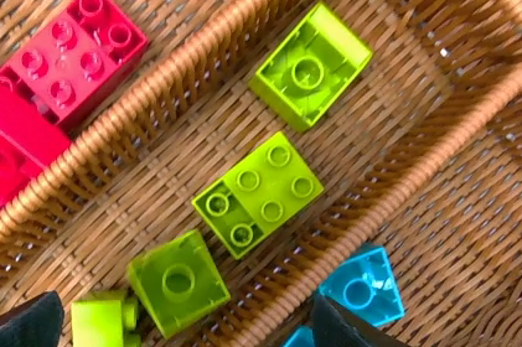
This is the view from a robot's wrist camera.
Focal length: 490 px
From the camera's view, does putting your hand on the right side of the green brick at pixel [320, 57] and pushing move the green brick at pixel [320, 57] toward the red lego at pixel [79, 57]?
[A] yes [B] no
A
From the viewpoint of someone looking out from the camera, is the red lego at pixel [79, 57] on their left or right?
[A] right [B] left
B
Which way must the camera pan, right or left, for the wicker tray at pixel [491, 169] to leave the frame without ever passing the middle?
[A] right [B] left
B
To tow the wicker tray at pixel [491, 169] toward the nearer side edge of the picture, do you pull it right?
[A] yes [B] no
A
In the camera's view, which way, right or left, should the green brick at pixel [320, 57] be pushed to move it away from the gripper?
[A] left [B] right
B
